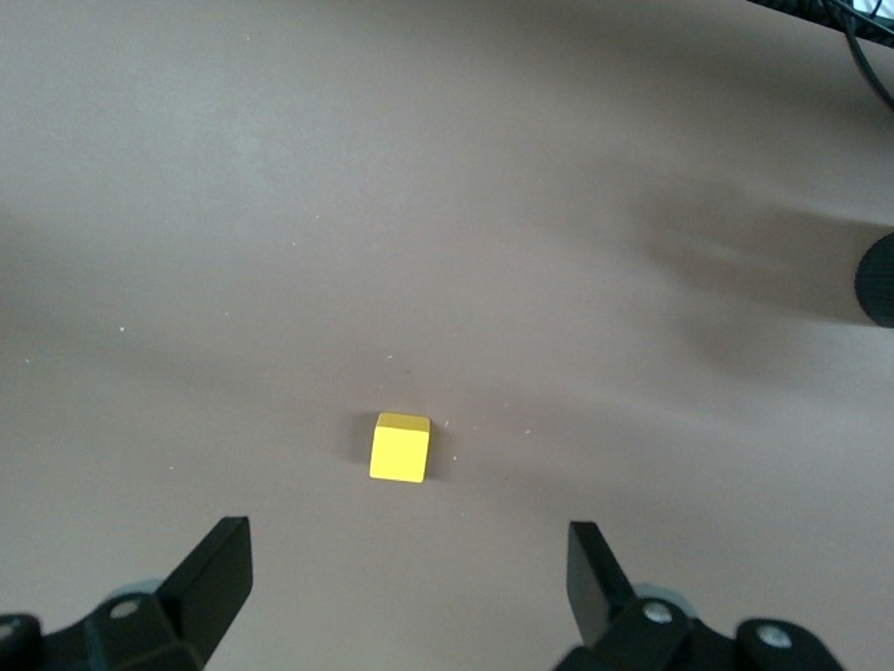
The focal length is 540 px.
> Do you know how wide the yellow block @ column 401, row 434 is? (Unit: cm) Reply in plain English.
Best guess: 5 cm.
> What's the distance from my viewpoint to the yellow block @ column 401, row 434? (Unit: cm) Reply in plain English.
The yellow block @ column 401, row 434 sits about 49 cm away.
